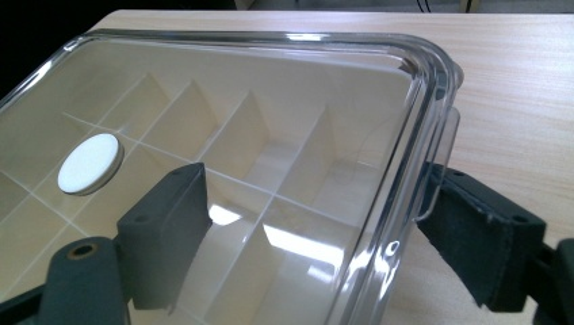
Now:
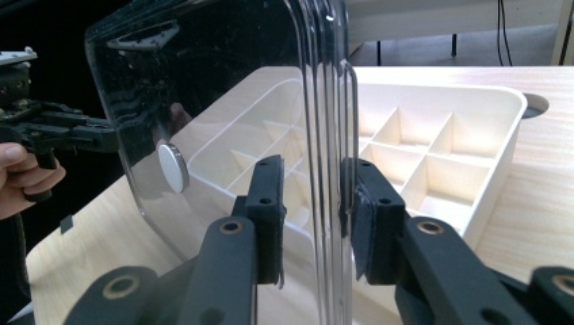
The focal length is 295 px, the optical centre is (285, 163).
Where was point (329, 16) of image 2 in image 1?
moved
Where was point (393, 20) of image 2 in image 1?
out of view
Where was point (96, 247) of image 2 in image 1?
out of view
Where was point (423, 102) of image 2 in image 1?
[282, 85]
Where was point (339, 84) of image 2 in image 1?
moved
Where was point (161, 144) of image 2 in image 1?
out of view
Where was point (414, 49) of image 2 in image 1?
out of view
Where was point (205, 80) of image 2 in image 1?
out of view
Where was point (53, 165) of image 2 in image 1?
out of view
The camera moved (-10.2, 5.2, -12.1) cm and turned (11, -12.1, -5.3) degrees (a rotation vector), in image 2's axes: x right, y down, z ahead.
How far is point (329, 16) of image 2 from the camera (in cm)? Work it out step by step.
Same point in image 1: it moved, so can't triangulate
Depth by eye ≈ 6.8 cm
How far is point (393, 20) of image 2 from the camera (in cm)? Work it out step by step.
Same point in image 1: out of view, so can't triangulate
Depth by eye ≈ 153.0 cm
